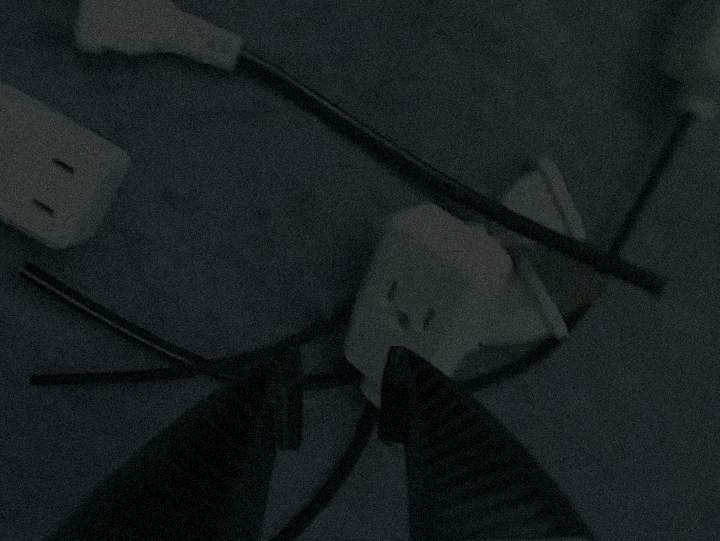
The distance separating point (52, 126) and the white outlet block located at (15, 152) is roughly 11 millimeters.
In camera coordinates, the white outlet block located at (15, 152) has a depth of 150 millimeters.
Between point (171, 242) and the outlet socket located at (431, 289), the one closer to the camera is the outlet socket located at (431, 289).
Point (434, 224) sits 155 millimeters from the camera.
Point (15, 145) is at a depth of 149 millimeters.
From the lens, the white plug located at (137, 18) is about 156 millimeters away.
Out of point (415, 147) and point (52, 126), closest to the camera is point (52, 126).
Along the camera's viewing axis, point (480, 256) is 149 millimeters out.
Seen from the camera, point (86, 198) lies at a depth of 153 millimeters.
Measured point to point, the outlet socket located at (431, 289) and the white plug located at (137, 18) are 102 millimeters apart.
